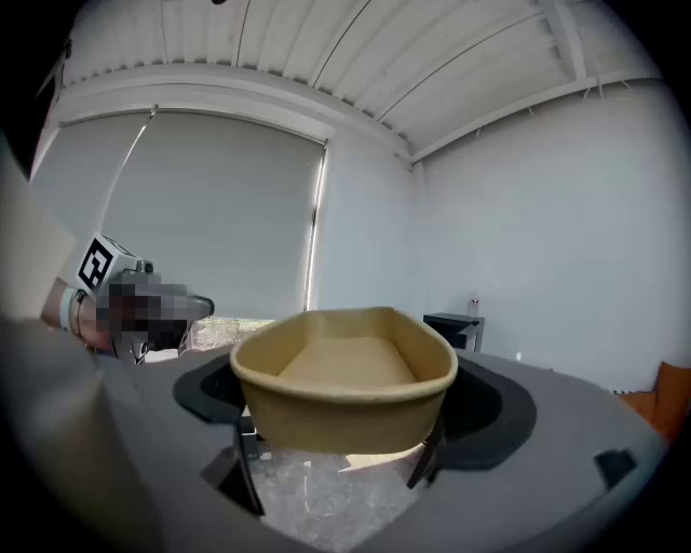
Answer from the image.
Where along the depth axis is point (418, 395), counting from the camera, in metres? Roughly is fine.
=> 0.04 m
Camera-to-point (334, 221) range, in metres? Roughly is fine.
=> 1.17 m
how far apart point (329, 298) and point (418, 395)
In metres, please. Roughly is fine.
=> 1.10 m
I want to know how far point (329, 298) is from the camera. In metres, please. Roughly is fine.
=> 1.13 m
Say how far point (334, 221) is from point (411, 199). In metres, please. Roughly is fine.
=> 1.06 m
